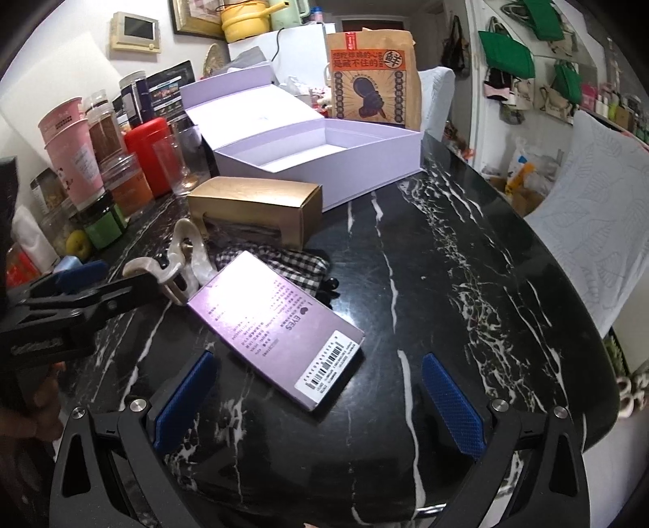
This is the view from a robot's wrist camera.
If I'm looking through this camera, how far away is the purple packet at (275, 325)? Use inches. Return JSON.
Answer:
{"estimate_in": 5.0}
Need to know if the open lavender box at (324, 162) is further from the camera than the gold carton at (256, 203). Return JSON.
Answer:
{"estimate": true}
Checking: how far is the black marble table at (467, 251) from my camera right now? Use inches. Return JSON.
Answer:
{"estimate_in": 7.3}
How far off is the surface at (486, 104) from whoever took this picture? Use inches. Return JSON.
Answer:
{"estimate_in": 49.8}
